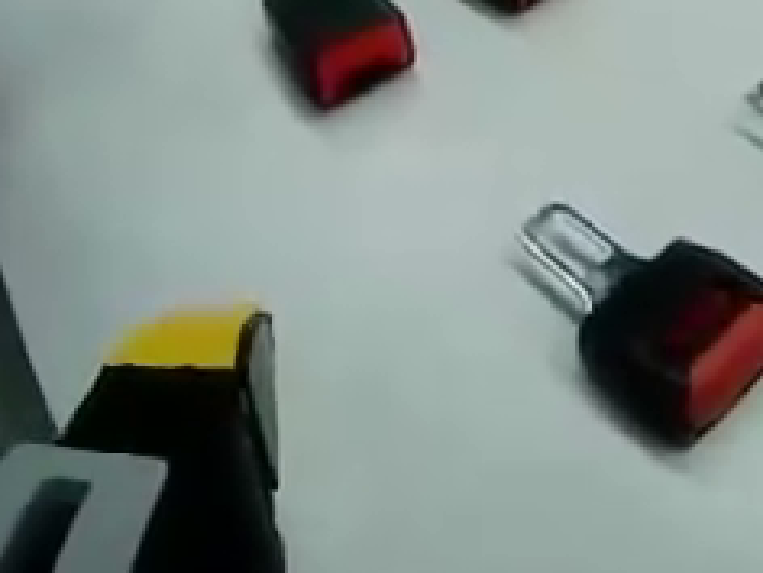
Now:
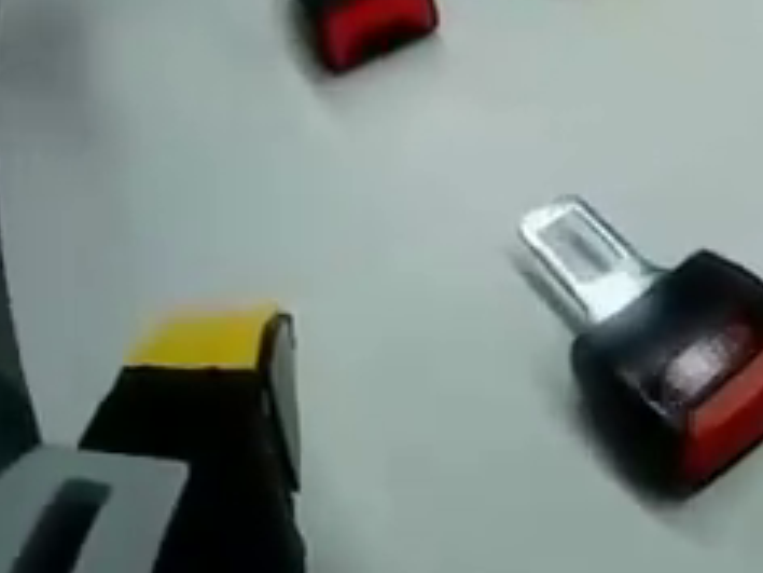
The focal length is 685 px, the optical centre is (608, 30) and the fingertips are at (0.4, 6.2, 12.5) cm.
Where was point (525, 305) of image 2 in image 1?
[527, 300]
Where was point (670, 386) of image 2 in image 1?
[671, 352]
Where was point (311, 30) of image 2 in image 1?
[301, 70]
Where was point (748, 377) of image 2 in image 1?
[732, 339]
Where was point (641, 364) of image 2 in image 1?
[645, 336]
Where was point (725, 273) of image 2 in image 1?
[701, 257]
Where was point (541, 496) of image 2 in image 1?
[563, 459]
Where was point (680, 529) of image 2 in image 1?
[684, 473]
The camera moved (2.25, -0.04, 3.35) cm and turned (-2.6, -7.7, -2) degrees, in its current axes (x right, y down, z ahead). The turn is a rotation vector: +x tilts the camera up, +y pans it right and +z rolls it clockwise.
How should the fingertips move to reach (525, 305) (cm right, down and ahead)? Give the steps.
In image 1: (527, 300)
Lens distortion: noticeable, but triangulation still works here
With the camera's turn undone = (527, 300) rotated by (2.6, 7.7, 2) degrees = (611, 261)
Disparity in x = 611 - 525 = 86 px
Pixels from centre = 611 - 608 = 3 px
Depth = (focal length * move right - pixels from centre * move ahead) / disparity = (685 * 2.25 - 3 * 3.35) / 86 = (1541.25 - 10.05) / 86 = 1531.2 / 86 = 17.8 cm
Right of the camera: about -2.3 cm
Down from the camera: about 7.6 cm
Offset = (right, down, depth) - fingertips = (-2.3, 7.6, 17.8) - (0.4, 6.2, 12.5) = (-2.7, 1.4, 5.3) cm
Between the fingers? no
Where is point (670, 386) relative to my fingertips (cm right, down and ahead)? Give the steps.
In image 1: (671, 352)
Lens distortion: noticeable, but triangulation still works here
With the camera's turn undone = (671, 352) rotated by (2.6, 7.7, 2) degrees = (752, 324)
Disparity in x = 752 - 670 = 82 px
Pixels from centre = 752 - 608 = 144 px
Depth = (focal length * move right - pixels from centre * move ahead) / disparity = (685 * 2.25 - 144 * 3.35) / 82 = (1541.25 - 482.4) / 82 = 1058.85 / 82 = 12.9 cm
Right of the camera: about 1.3 cm
Down from the camera: about 7.4 cm
Offset = (right, down, depth) - fingertips = (1.3, 7.4, 12.9) - (0.4, 6.2, 12.5) = (0.9, 1.2, 0.4) cm
Between the fingers? maybe
